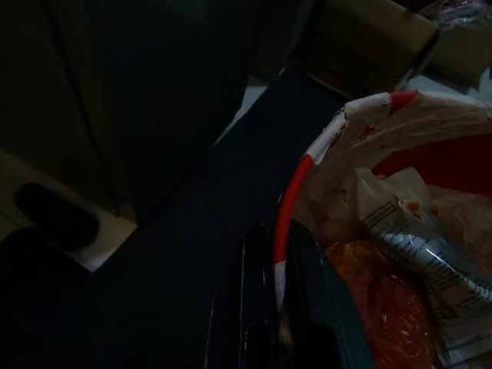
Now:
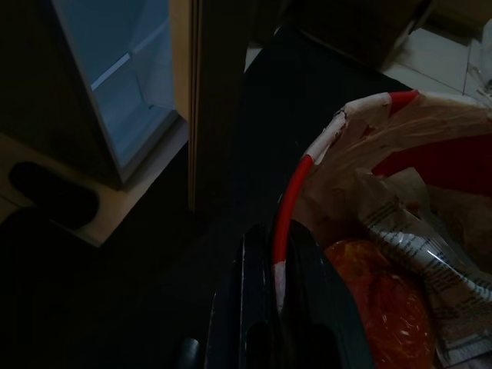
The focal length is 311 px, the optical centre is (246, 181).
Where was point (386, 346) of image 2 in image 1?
moved
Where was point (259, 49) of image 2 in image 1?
[264, 87]
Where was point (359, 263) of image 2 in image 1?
moved
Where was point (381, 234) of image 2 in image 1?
moved
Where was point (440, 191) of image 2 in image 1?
moved
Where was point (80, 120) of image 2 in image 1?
[88, 149]
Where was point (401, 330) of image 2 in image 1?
moved
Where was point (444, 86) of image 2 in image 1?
hidden
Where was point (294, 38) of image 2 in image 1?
[299, 78]
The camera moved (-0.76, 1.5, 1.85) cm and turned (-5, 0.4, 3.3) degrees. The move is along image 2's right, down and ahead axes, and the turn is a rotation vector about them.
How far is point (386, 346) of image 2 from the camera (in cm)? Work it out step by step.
Match in image 1: it moved, so can't triangulate
Depth by eye ≈ 12.5 cm
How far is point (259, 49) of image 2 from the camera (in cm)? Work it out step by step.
Match in image 1: (264, 87)
Lens distortion: small
Corrected for the turn = (264, 87) rotated by (5, -0.4, -3.3) degrees = (256, 56)
Shift in y = 56 − 49 = 7 px, too small to triangulate
Depth by eye ≈ 105.3 cm
